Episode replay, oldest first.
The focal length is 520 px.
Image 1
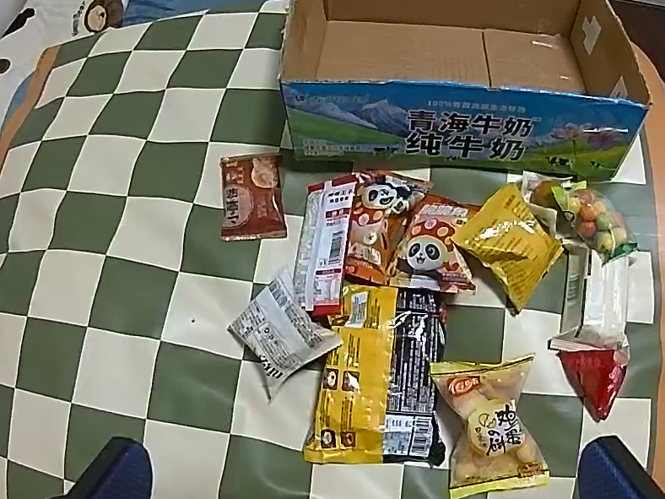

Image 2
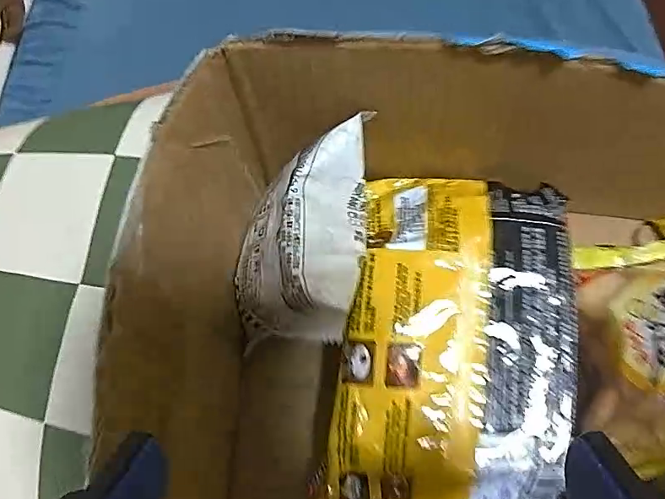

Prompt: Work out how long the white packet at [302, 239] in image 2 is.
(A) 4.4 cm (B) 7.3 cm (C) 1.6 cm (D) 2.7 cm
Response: B

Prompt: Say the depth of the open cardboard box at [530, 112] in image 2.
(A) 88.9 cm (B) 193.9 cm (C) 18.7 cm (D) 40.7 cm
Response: C

